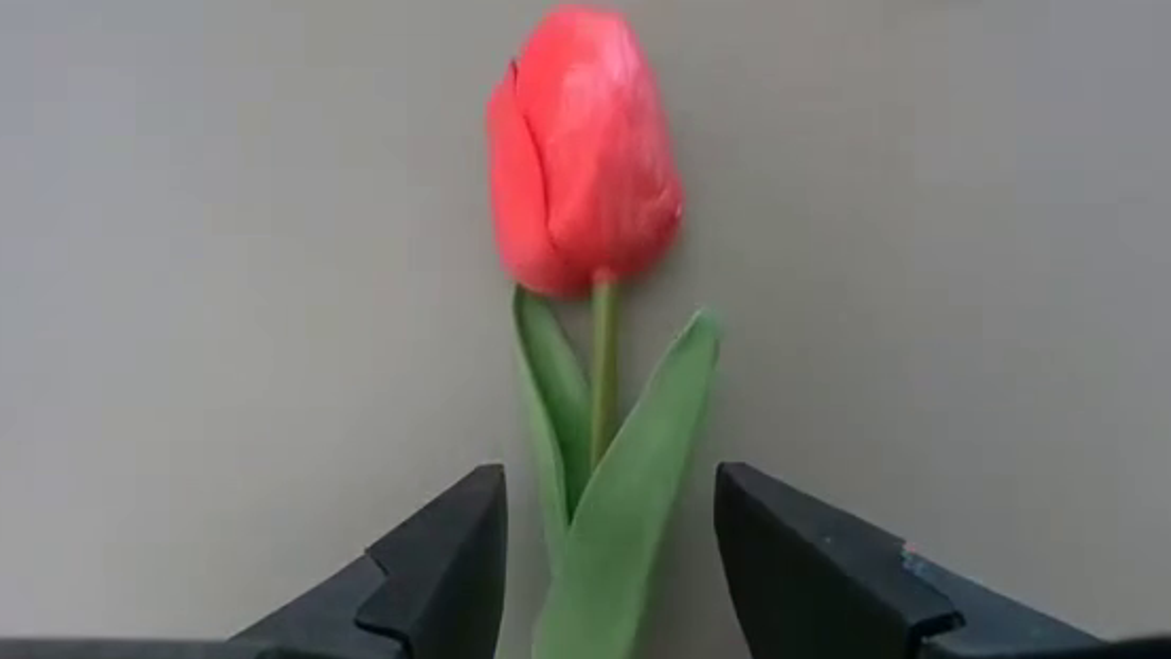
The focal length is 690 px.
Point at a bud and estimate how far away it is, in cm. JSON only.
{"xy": [585, 147], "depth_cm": 10.8}
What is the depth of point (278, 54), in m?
0.141
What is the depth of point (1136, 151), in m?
0.140
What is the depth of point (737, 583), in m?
0.095
